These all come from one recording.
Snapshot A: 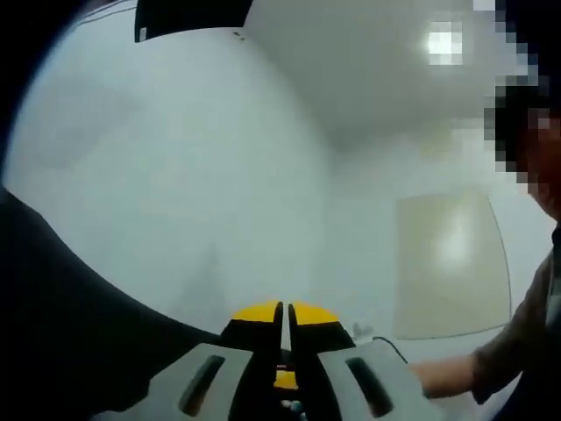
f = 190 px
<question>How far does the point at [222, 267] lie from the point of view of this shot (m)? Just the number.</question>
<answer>0.650</answer>
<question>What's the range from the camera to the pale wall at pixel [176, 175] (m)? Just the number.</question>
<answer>0.557</answer>
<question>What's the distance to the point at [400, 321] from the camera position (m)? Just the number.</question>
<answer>0.585</answer>
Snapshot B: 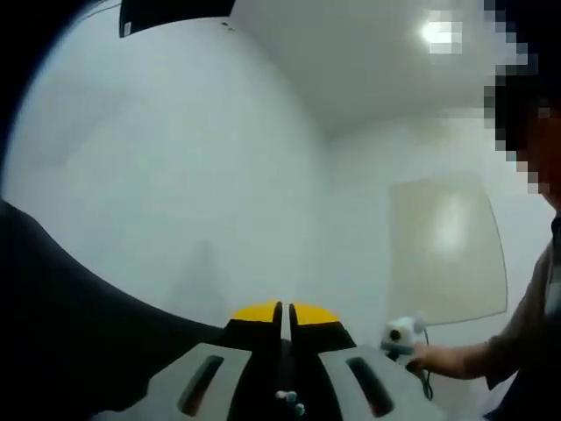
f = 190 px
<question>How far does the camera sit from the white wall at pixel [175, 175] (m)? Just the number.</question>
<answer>0.557</answer>
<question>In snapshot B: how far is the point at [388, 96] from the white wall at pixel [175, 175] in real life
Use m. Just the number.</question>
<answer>1.468</answer>
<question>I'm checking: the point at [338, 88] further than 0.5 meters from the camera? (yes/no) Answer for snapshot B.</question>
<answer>yes</answer>
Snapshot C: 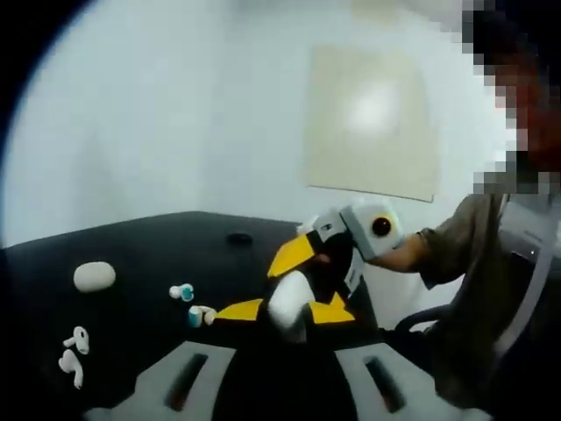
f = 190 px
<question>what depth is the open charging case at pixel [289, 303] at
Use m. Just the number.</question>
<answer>0.110</answer>
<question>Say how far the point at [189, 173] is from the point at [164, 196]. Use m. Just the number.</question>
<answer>0.182</answer>
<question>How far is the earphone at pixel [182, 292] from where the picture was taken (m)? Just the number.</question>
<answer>0.152</answer>
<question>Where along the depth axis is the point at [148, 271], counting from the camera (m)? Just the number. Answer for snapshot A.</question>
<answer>0.440</answer>
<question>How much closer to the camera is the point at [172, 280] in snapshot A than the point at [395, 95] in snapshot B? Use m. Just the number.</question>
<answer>0.497</answer>
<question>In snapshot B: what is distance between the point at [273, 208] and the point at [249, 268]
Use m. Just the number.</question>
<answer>0.323</answer>
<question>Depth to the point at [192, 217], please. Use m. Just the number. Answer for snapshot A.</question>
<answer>0.591</answer>
